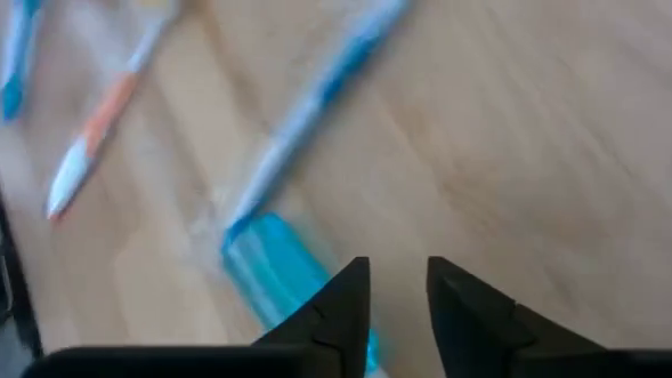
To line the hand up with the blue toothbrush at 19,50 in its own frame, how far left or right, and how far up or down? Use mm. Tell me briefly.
Shift 255 mm left and 69 mm up.

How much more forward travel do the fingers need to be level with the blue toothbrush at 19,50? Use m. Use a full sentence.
The remaining forward travel before the fingers are even with the blue toothbrush at 19,50 is 0.187 m.

